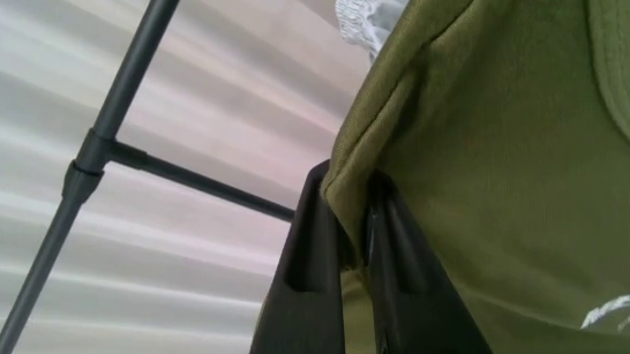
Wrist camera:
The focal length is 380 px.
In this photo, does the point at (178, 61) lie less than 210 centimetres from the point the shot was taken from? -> Yes.
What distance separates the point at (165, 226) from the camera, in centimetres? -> 119.3 centimetres.
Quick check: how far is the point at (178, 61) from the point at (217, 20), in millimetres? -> 154 millimetres.
